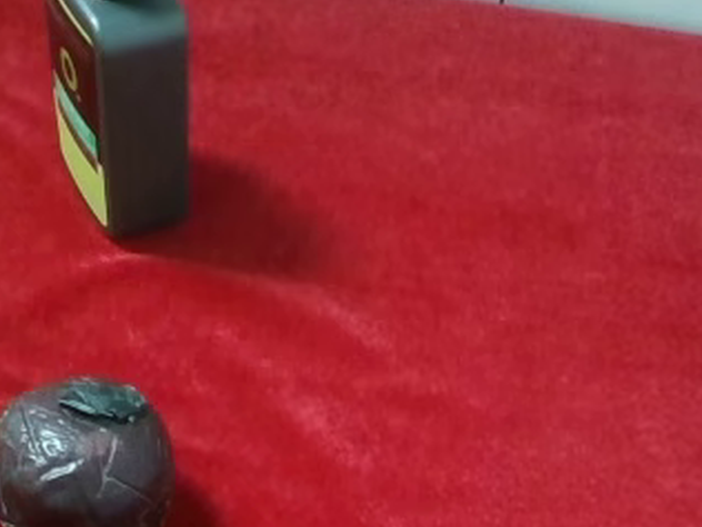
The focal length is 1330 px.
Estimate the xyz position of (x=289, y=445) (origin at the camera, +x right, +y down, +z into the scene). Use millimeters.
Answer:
(-21, 63, 459)

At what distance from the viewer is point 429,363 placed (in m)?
0.492

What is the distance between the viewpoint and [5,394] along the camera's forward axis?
465mm

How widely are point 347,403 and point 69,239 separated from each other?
0.133 meters

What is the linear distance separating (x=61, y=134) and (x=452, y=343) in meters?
0.177

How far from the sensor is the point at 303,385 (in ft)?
1.571

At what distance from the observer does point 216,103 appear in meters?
0.590

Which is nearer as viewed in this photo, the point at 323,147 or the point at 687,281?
the point at 687,281

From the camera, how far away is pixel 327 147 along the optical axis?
0.575m

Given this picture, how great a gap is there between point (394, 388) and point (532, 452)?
2.14 inches

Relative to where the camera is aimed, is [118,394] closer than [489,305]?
Yes

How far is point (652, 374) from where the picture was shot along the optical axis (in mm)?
497

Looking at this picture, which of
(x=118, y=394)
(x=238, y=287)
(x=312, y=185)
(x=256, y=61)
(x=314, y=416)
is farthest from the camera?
(x=256, y=61)

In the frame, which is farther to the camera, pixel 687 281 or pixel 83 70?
pixel 687 281

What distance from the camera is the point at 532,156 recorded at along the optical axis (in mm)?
583

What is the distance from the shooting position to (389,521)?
44.0 cm

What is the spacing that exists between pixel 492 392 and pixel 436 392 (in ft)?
0.067

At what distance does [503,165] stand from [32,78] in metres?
0.208

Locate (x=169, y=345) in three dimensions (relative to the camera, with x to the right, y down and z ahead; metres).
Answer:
(-0.066, 0.030, 0.487)

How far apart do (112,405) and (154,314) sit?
100 millimetres

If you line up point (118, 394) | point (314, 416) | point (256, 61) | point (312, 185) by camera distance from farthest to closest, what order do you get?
point (256, 61), point (312, 185), point (314, 416), point (118, 394)

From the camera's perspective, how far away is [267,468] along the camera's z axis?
0.451 meters

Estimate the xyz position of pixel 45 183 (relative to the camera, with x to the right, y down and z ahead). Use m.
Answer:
(-0.124, -0.032, 0.544)
